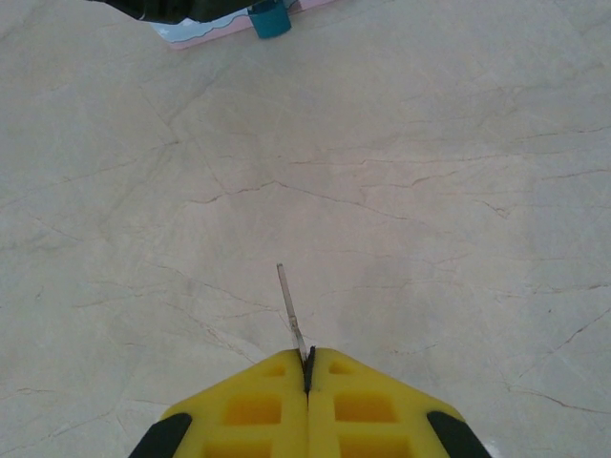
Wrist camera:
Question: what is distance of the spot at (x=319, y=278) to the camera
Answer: 0.243 meters.

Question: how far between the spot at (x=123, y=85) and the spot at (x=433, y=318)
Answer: 0.284 meters.

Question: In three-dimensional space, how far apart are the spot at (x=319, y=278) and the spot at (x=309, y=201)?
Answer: 0.051 meters.

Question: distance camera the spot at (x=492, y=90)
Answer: 0.233 meters.

